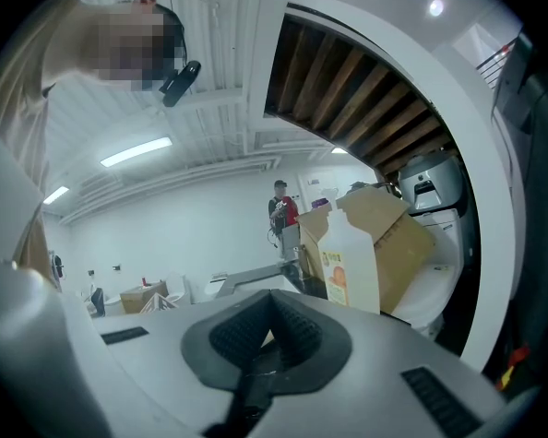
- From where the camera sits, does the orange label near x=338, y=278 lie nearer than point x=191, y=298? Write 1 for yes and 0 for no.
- 1
